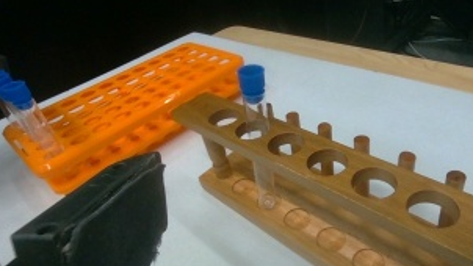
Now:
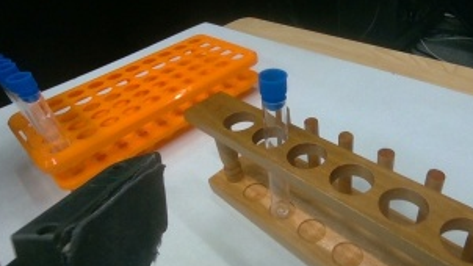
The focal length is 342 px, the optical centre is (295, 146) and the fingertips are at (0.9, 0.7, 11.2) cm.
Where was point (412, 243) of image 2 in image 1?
[381, 214]
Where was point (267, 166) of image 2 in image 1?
[250, 157]
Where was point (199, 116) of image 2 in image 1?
[186, 115]
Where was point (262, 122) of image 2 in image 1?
[244, 117]
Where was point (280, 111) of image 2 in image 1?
[261, 106]
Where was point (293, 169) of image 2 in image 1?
[274, 157]
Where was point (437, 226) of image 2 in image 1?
[404, 198]
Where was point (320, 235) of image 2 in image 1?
[305, 222]
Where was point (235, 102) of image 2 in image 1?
[220, 101]
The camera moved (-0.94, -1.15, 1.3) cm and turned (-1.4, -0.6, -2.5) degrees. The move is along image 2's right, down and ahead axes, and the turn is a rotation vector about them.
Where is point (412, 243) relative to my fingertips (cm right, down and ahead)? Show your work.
In image 1: (381, 214)
Lens distortion: small
Without the rotation = (381, 214) rotated by (1.4, 0.6, 2.5) degrees = (382, 209)
Parallax in y = 209 - 243 = -34 px
Pixels from centre = 209 - 146 = 63 px
Depth = (focal length * move down - pixels from centre * move ahead) / parallax = (342 * (-1.15) - 63 * 1.3) / (-34) = (-393.3 - 81.9) / (-34) = -475.2 / (-34) = 14.0 cm
Right of the camera = (x - centre x) * depth / focal length = (412 - 295) * 14.0 / 342 = 4.8 cm
Down from the camera = (y - centre y) * depth / focal length = (243 - 146) * 14.0 / 342 = 4.0 cm
From the fingertips = (right, down, depth) - fingertips = (4.8, 4.0, 14.0) - (0.9, 0.7, 11.2) = (3.9, 3.3, 2.8) cm
Between the fingers? no
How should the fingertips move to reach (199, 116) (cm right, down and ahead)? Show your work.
In image 1: (186, 115)
Lens distortion: small
Without the rotation = (186, 115) rotated by (1.4, 0.6, 2.5) degrees = (191, 102)
Parallax in y = 102 - 116 = -14 px
Pixels from centre = 102 - 146 = -44 px
Depth = (focal length * move down - pixels from centre * move ahead) / parallax = (342 * (-1.15) - (-44) * 1.3) / (-14) = (-393.3 - (-57.2)) / (-14) = -336.1 / (-14) = 24.0 cm
Right of the camera = (x - centre x) * depth / focal length = (199 - 295) * 24.0 / 342 = -6.7 cm
Down from the camera = (y - centre y) * depth / focal length = (116 - 146) * 24.0 / 342 = -2.1 cm
From the fingertips = (right, down, depth) - fingertips = (-6.7, -2.1, 24.0) - (0.9, 0.7, 11.2) = (-7.6, -2.8, 12.8) cm
Between the fingers? no
